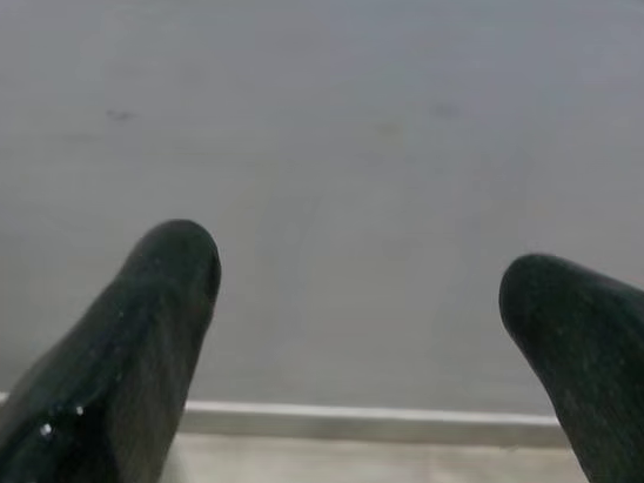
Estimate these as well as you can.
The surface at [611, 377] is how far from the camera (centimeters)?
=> roughly 6.9 centimeters
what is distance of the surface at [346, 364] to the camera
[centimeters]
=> roughly 81.7 centimeters
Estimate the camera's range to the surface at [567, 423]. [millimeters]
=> roughly 81 millimeters
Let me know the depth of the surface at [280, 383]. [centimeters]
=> roughly 84.5 centimeters
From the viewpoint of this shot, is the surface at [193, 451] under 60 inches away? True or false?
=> true
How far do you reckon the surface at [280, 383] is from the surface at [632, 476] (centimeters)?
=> roughly 81.7 centimeters
